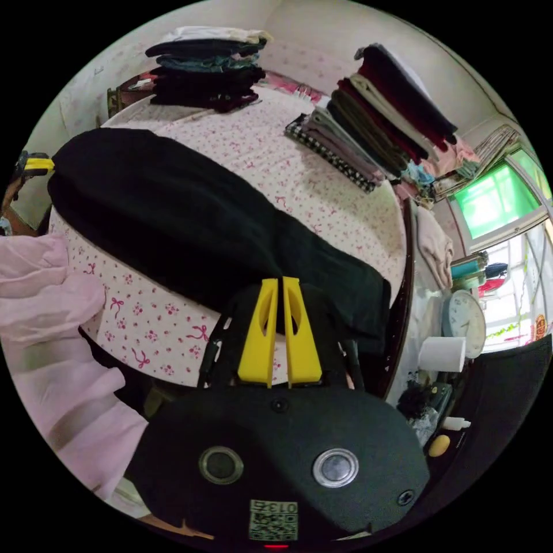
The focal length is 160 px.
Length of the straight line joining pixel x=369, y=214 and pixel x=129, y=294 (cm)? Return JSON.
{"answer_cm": 85.1}

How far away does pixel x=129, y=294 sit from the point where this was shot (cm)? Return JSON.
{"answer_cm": 26.4}

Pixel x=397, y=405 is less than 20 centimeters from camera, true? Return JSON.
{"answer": false}

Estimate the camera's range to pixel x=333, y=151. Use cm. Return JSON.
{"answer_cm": 53.7}

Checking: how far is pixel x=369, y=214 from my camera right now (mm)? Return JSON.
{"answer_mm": 592}

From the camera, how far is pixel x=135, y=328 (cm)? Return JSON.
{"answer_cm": 25.6}

